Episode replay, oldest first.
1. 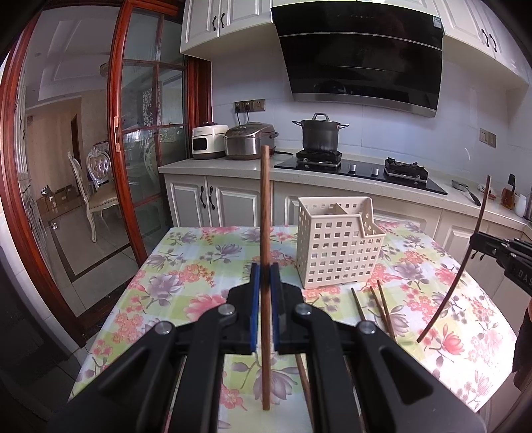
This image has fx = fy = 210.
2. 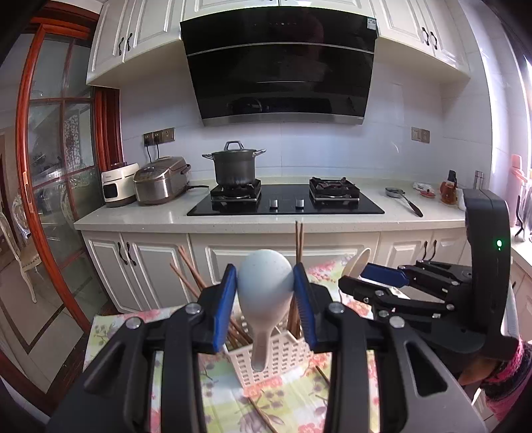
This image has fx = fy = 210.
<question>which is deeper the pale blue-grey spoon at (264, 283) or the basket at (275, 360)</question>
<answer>The basket is the more distant one.</answer>
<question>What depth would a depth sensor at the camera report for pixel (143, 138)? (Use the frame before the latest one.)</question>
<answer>I'd say 1152mm.</answer>
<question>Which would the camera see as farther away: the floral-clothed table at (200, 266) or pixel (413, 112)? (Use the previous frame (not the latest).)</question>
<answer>pixel (413, 112)</answer>
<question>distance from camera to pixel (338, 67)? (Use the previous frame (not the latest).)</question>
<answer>Roughly 842mm.</answer>
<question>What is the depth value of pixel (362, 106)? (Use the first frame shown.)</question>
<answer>That's 1032mm.</answer>
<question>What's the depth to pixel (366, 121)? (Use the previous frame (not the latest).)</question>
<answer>1064mm.</answer>
